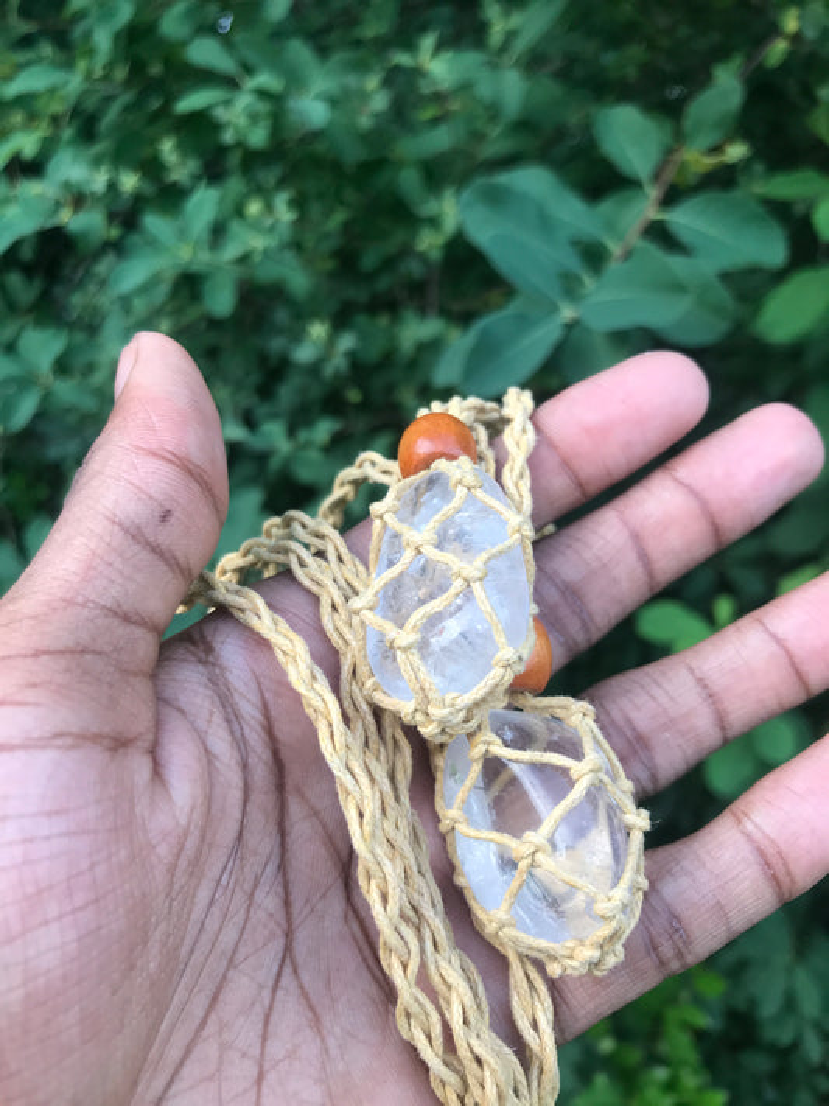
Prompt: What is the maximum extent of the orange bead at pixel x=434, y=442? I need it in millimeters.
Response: about 13 millimeters

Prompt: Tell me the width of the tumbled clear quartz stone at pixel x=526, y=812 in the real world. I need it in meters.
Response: about 0.026 meters

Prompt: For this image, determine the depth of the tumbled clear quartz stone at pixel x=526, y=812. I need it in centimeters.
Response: about 20.7 centimeters

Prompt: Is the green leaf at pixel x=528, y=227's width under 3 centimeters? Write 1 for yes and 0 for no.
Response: 1

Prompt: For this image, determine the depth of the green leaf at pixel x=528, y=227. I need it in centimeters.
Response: about 24.2 centimeters

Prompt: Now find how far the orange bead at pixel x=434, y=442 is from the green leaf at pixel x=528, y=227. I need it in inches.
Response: about 2.0 inches

